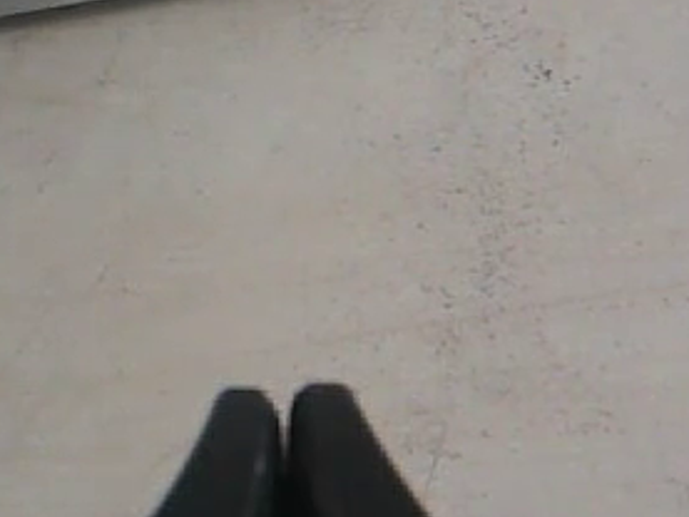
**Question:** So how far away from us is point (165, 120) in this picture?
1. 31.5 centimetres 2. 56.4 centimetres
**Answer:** 1

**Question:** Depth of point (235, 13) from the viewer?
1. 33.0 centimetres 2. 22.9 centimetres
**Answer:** 1

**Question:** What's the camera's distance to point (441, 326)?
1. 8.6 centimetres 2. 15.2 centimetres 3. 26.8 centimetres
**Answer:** 3

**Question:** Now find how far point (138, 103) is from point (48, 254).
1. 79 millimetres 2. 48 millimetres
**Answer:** 2

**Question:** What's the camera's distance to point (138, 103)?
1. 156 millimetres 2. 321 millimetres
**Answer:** 2

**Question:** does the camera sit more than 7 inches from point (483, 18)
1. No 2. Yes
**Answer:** 2

